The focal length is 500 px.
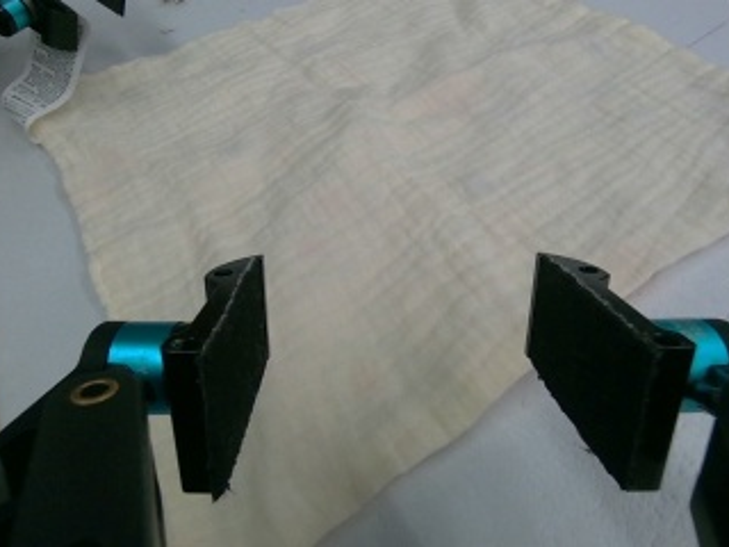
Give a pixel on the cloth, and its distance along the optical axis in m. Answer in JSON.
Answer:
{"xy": [413, 194], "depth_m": 0.203}

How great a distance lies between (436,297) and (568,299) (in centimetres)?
8.1

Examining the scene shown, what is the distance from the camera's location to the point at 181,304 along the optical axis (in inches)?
6.98

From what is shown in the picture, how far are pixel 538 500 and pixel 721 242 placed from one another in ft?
0.38

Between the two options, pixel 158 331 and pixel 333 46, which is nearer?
pixel 158 331

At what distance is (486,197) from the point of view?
0.20 m

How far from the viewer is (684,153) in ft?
0.68

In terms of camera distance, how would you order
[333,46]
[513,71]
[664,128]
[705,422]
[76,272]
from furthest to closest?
1. [333,46]
2. [513,71]
3. [664,128]
4. [76,272]
5. [705,422]

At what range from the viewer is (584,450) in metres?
0.14

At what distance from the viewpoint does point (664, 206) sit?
18.9cm

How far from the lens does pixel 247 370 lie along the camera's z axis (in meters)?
0.09

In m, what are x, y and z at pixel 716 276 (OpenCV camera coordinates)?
(0.117, 0.001, 0.167)

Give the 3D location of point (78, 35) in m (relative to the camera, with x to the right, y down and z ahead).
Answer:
(-0.144, -0.120, 0.243)

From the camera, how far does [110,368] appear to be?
69 millimetres

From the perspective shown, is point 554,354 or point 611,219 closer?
point 554,354

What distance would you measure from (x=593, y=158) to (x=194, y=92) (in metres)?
0.21

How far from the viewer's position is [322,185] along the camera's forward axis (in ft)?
0.69
